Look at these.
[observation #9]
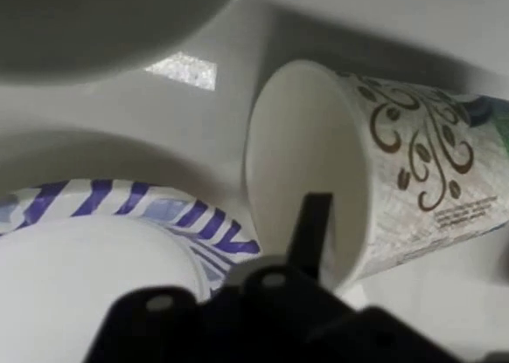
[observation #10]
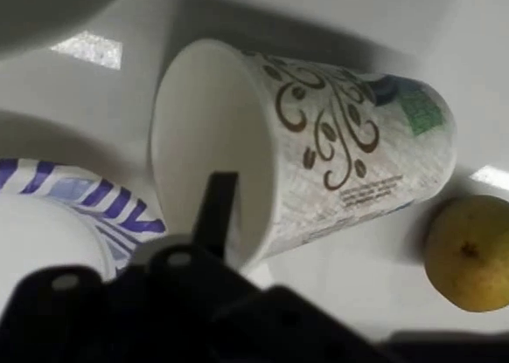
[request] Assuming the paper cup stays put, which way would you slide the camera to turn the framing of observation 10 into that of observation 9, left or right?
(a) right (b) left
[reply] b
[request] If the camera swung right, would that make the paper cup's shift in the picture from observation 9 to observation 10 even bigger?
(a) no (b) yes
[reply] b
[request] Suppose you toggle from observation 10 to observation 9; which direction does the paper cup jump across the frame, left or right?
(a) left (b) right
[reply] b
